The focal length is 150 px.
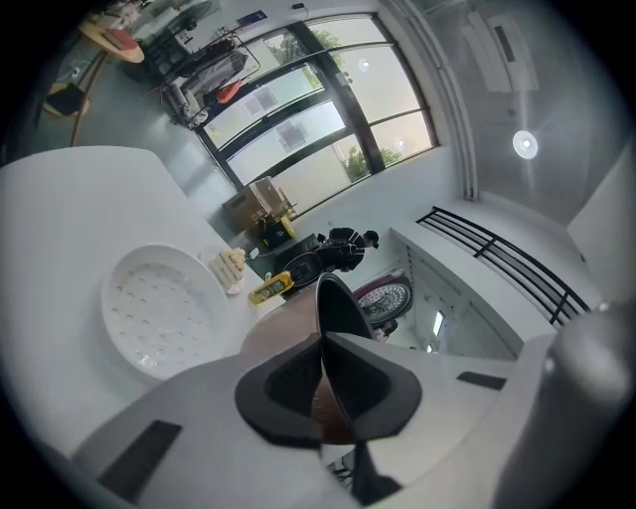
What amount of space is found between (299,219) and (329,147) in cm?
146.3

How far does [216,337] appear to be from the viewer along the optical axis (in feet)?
0.785

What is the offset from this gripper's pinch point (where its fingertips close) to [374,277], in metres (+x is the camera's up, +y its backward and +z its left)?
(-0.459, -3.752, -1.396)

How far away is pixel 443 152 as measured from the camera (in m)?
2.401

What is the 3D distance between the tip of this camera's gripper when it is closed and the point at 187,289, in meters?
0.300

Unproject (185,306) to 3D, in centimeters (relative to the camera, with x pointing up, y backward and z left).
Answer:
(-9.1, -21.9, 25.6)

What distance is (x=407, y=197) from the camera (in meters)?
2.832

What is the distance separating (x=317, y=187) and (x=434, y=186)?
8.773 feet

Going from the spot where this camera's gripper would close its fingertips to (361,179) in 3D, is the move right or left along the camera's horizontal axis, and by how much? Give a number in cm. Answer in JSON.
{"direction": "right", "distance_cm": 79.7}

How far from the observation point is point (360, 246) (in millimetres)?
1747

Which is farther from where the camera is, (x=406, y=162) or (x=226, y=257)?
(x=406, y=162)

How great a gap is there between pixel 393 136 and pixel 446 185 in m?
1.754

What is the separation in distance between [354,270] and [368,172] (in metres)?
2.227

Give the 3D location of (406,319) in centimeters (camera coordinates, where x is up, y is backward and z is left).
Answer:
(-246.7, -536.7, -345.6)

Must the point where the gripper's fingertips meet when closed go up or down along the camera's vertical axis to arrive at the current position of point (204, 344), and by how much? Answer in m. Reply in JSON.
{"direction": "down", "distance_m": 0.104}

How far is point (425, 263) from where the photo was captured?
2.844m

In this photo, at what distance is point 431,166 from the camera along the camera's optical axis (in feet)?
8.348

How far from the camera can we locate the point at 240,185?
2.423 metres

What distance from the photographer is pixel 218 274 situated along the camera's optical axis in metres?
0.334

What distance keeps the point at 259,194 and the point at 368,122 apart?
2.406 m

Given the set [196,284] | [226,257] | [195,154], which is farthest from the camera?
[195,154]

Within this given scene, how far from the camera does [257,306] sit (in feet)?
1.426

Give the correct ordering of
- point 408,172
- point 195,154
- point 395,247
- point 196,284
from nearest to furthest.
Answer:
point 196,284, point 195,154, point 408,172, point 395,247

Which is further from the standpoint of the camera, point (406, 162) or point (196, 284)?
point (406, 162)

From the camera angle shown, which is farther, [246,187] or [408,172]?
[408,172]

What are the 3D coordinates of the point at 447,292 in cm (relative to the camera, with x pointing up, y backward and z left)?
(-66.6, -239.1, -246.1)

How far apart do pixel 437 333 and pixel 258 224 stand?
4.595 m
